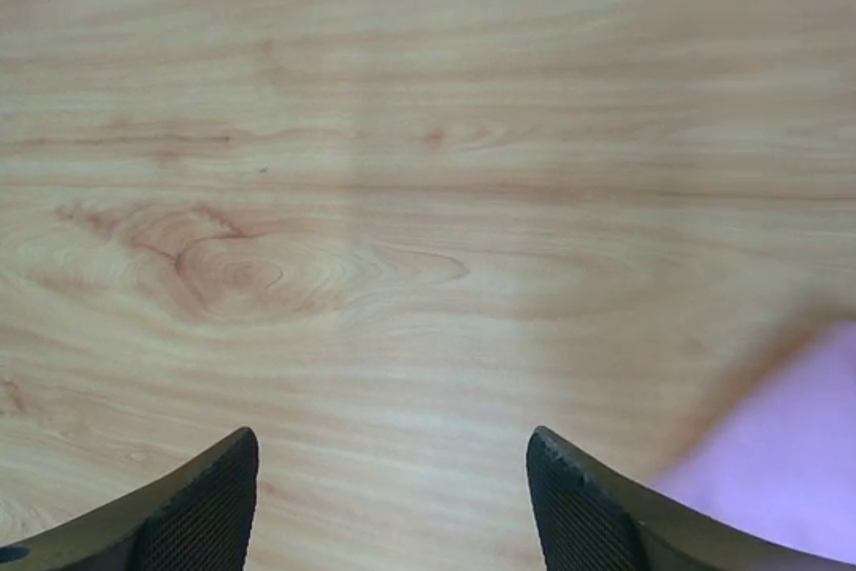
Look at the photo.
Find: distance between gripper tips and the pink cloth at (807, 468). 15.1 cm
